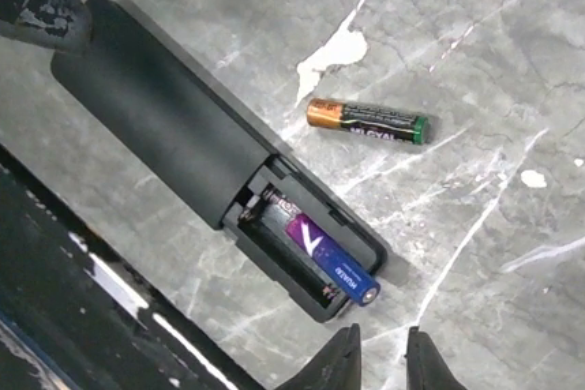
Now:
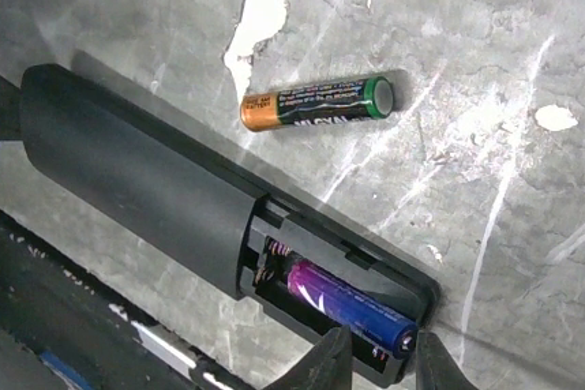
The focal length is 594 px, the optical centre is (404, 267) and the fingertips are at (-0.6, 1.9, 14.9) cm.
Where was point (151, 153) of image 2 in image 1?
[195, 105]
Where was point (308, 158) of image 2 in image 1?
[341, 157]
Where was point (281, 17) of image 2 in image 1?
[360, 54]
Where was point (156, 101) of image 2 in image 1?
[212, 77]
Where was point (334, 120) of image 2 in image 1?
[383, 136]
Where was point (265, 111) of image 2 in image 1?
[330, 113]
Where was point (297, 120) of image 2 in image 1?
[354, 128]
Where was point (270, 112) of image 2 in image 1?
[334, 115]
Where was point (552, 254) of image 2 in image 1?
[505, 266]
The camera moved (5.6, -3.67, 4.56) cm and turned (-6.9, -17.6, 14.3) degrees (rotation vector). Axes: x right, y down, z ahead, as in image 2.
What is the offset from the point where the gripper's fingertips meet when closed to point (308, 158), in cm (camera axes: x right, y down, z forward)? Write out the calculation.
Match in image 1: (341, 157)
Lens distortion: small
Without the rotation = (341, 157) rotated by (6.9, 17.6, -14.3) degrees = (489, 77)
Parallax in x = 489 - 308 = 181 px
Pixels from centre = 489 - 404 = 85 px
Depth = (focal length * move right - pixels from centre * move ahead) / parallax = (594 * 5.6 - 85 * 4.56) / 181 = (3326.4 - 387.6) / 181 = 2938.8 / 181 = 16.2 cm
Right of the camera = (x - centre x) * depth / focal length = (308 - 404) * 16.2 / 594 = -2.6 cm
Down from the camera = (y - centre y) * depth / focal length = (158 - 267) * 16.2 / 594 = -3.0 cm
Offset = (right, down, depth) - fingertips = (-2.6, -3.0, 16.2) - (-0.6, 1.9, 14.9) = (-2.0, -4.9, 1.3) cm
If I closed now, would that point be between the fingertips? no
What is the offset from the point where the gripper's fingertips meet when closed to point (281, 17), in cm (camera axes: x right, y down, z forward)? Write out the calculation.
Match in image 1: (360, 54)
Lens distortion: small
Without the rotation = (360, 54) rotated by (6.9, 17.6, -14.3) degrees = (481, -38)
Parallax in x = 481 - 281 = 200 px
Pixels from centre = 481 - 404 = 77 px
Depth = (focal length * move right - pixels from centre * move ahead) / parallax = (594 * 5.6 - 77 * 4.56) / 200 = (3326.4 - 351.12) / 200 = 2975.28 / 200 = 14.9 cm
Right of the camera = (x - centre x) * depth / focal length = (281 - 404) * 14.9 / 594 = -3.1 cm
Down from the camera = (y - centre y) * depth / focal length = (17 - 267) * 14.9 / 594 = -6.3 cm
Offset = (right, down, depth) - fingertips = (-3.1, -6.3, 14.9) - (-0.6, 1.9, 14.9) = (-2.5, -8.2, 0.0) cm
If I closed now, would that point be between the fingertips? no
